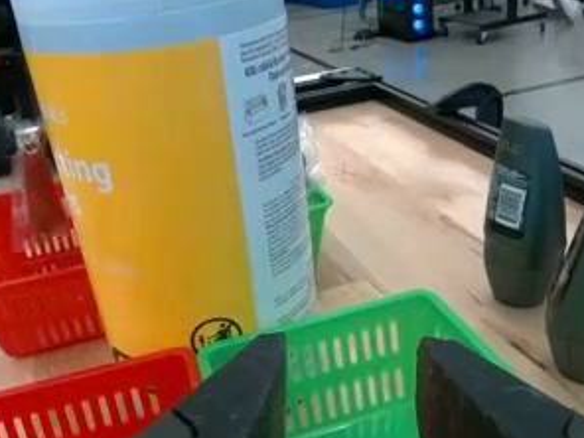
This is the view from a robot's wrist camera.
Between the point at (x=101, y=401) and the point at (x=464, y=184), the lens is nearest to the point at (x=101, y=401).
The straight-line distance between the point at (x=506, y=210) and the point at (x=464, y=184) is 19 centimetres.
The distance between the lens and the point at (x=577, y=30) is 490 centimetres.
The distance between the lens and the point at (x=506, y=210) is 35 centimetres.
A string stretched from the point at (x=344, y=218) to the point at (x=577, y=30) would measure 509 centimetres.
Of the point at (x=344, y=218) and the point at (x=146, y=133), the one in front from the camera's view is the point at (x=146, y=133).
